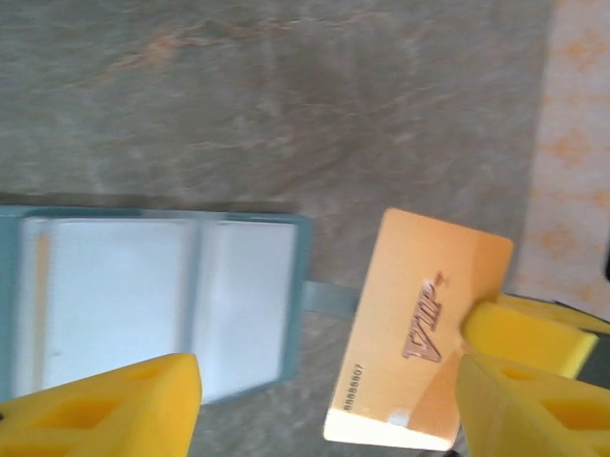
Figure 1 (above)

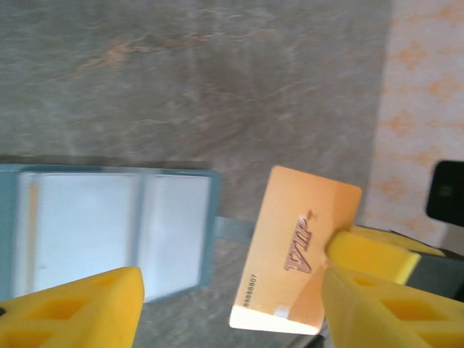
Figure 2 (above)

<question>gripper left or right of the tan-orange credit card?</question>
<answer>left</answer>
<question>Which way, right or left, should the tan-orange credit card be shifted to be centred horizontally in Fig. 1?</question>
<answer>left</answer>
